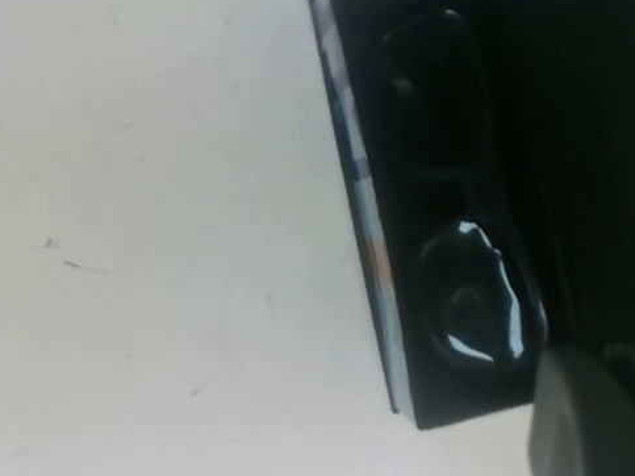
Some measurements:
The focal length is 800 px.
Which of the two, the spot at pixel column 575, row 452 or the spot at pixel column 179, row 163, is further from the camera?
A. the spot at pixel column 179, row 163 B. the spot at pixel column 575, row 452
-> A
How far back from the lens is the spot at pixel column 195, row 295?
A. 322 millimetres B. 1179 millimetres C. 497 millimetres D. 765 millimetres
-> A
I want to know how far the spot at pixel column 468, row 174 is from the camera.
A. 298 millimetres B. 1255 millimetres C. 2577 millimetres D. 611 millimetres
-> A
is the spot at pixel column 147, row 285 closer than 200 millimetres to the camera
A. No B. Yes
-> A
distance camera the spot at pixel column 78, row 253
A. 688 millimetres B. 318 millimetres
-> B
Give the depth of the spot at pixel column 487, row 183 relative to the camera.
A. 140 millimetres B. 298 millimetres C. 31 millimetres D. 66 millimetres
-> B
